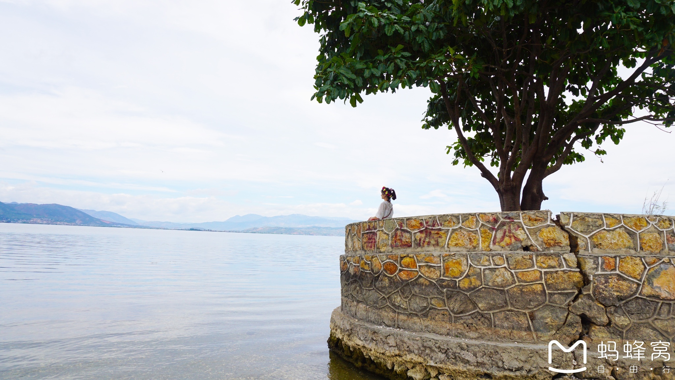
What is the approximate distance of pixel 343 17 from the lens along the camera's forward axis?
6.91 meters

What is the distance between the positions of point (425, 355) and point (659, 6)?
4642 millimetres

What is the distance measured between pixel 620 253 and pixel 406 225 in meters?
2.22

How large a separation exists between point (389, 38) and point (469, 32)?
4.59ft

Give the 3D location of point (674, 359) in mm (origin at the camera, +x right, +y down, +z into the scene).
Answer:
(3246, 1627, 4289)

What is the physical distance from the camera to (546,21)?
7.25 m

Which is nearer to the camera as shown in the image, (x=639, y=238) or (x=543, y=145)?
(x=639, y=238)

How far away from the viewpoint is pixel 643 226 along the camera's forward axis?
14.9 ft

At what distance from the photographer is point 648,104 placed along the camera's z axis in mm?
7750

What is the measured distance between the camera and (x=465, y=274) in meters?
4.87

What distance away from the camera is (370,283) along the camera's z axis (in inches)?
227

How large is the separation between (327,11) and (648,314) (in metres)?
5.74

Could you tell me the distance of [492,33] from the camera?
718 cm

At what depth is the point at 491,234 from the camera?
486 cm

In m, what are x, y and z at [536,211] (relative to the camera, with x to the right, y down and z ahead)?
(2.13, 0.23, 4.78)

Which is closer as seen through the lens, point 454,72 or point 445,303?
point 445,303

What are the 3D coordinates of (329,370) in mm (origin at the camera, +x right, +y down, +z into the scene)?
(-108, 2402, 5938)

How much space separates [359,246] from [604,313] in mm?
2953

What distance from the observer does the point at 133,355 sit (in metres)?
6.52

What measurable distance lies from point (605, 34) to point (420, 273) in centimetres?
400

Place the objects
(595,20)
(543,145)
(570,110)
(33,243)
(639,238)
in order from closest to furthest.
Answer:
1. (639,238)
2. (595,20)
3. (543,145)
4. (570,110)
5. (33,243)

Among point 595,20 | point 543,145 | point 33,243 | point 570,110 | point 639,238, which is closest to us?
point 639,238
